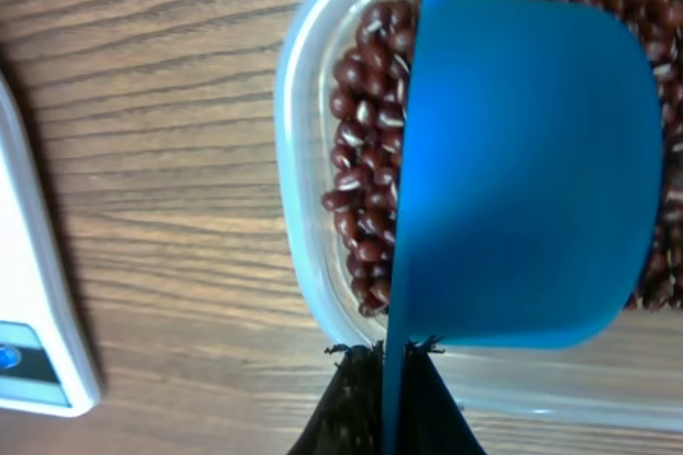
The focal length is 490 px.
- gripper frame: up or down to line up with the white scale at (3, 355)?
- down
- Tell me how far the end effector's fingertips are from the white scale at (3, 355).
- 9.6 inches
